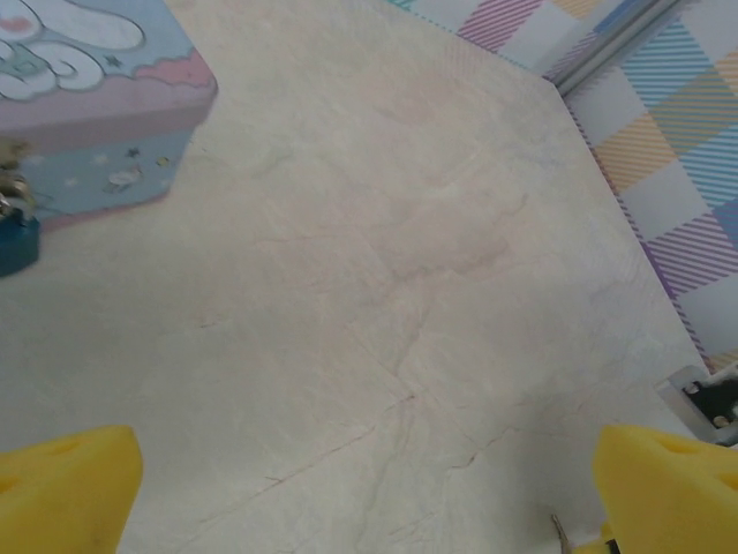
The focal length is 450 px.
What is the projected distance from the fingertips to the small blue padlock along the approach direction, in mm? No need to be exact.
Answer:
It's 90 mm.
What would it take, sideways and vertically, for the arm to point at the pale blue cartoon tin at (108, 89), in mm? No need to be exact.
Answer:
It needs 90 mm to the left and 63 mm up.
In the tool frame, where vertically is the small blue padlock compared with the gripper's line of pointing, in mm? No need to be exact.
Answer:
Estimate: 17 mm up.
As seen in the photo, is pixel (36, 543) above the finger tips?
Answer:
No.
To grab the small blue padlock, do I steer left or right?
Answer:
For the small blue padlock, it's left.
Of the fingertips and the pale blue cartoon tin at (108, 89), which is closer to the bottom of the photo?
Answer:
The fingertips are nearer the bottom of the photo than the pale blue cartoon tin at (108, 89).
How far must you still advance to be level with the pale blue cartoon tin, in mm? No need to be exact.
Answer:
I'd say 103 mm.
